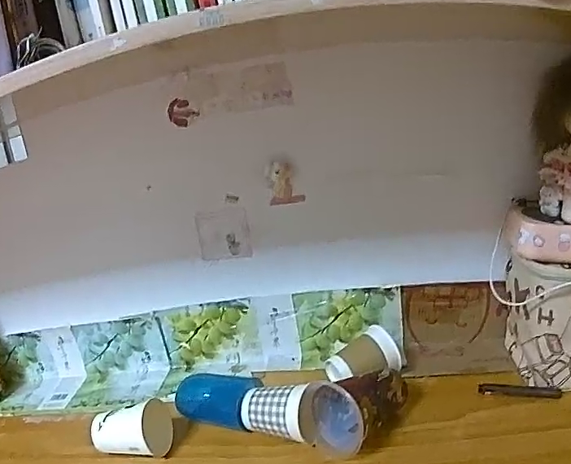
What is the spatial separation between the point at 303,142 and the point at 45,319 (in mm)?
501

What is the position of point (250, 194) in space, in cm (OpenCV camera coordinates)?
(-4.6, -5.1, 69.2)

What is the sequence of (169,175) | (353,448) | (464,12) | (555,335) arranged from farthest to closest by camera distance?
(169,175) > (555,335) > (353,448) > (464,12)

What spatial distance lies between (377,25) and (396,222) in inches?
10.61

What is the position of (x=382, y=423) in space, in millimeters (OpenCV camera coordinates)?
(120, 223, 564)

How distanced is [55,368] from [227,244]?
0.385 metres

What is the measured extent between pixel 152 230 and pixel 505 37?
0.566m

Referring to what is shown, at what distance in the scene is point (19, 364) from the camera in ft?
2.593

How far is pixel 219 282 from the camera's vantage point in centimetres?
72.8

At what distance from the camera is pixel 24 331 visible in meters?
0.773

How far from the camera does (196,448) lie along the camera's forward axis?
56.3 centimetres

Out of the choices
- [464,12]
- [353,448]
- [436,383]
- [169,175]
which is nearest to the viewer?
[464,12]

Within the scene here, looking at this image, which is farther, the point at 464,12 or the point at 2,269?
the point at 2,269

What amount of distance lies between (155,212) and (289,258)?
20.0cm

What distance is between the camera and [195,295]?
2.411ft

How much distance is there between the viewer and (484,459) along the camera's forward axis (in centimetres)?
47.8

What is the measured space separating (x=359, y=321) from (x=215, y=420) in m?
0.259

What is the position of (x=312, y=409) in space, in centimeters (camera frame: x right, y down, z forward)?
(3.2, 19.6, 53.6)

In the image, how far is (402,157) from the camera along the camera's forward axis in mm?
662

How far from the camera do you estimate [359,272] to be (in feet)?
2.324

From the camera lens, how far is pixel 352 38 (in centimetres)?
62.5

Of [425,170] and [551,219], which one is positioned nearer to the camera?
[551,219]

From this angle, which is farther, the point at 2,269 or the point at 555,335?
the point at 2,269
